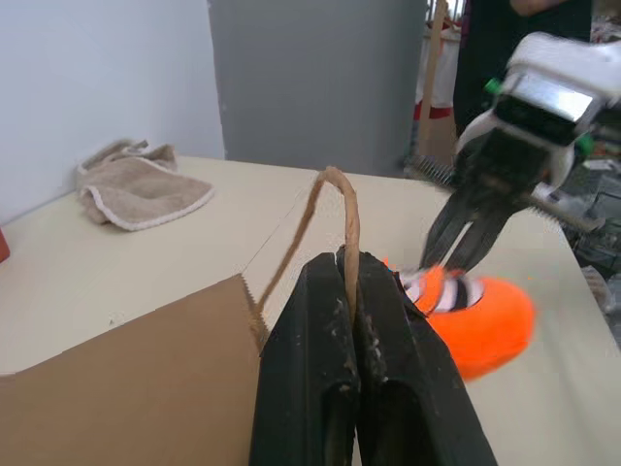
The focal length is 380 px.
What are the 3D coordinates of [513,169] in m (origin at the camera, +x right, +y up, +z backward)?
(0.104, 0.034, -0.194)

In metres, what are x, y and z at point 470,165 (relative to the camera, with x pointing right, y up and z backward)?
(0.085, 0.037, -0.204)

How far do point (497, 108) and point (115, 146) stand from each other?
0.688 metres

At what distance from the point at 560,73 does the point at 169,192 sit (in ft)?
1.843

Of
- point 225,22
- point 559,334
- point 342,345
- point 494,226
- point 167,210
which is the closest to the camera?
point 342,345

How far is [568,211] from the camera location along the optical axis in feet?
0.679

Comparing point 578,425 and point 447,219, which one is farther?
point 578,425

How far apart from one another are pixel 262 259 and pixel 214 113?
645 mm

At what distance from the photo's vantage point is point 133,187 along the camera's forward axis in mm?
596

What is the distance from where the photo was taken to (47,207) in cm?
59.5

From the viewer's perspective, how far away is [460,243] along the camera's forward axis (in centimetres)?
22.5

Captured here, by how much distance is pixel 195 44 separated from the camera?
33.90 inches

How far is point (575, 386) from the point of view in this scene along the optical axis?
0.316 m

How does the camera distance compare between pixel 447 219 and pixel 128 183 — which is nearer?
pixel 447 219

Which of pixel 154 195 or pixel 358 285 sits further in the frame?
pixel 154 195

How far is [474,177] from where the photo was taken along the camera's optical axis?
0.204 m

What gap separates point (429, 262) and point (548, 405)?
18.8 cm

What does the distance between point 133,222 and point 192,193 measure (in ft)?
0.367

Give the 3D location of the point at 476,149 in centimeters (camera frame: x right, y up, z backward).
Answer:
(8.8, 4.6, -20.1)

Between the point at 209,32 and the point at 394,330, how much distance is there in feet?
3.289

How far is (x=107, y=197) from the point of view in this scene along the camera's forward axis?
0.543 m

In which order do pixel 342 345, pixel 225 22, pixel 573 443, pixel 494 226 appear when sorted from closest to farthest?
pixel 342 345
pixel 494 226
pixel 573 443
pixel 225 22

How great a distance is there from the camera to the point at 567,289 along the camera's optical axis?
1.391 ft
